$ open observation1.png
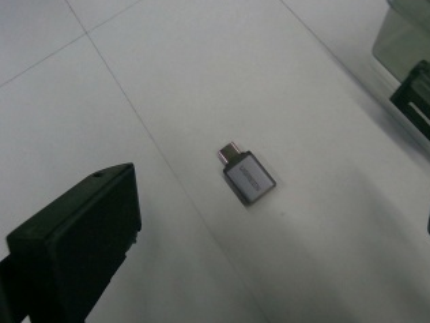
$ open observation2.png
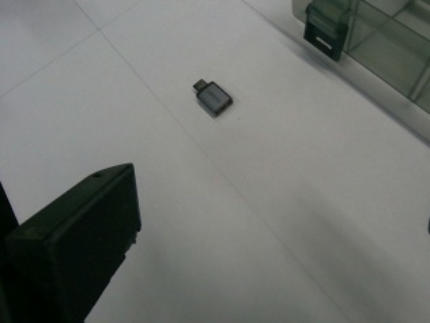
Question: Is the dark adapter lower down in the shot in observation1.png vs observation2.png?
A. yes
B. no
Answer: A

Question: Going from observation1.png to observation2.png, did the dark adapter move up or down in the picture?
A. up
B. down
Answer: A

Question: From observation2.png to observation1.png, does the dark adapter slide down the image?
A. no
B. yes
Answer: B

